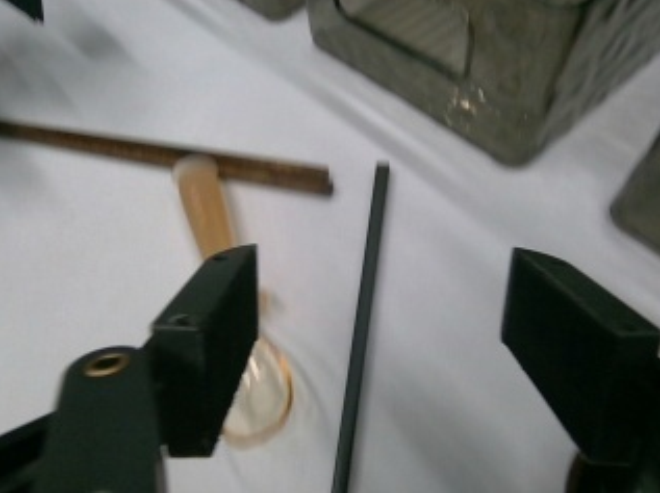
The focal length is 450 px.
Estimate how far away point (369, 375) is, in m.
0.160
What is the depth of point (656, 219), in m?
0.161
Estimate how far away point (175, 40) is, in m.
0.286
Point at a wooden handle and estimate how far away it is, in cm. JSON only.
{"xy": [194, 169], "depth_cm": 20.3}
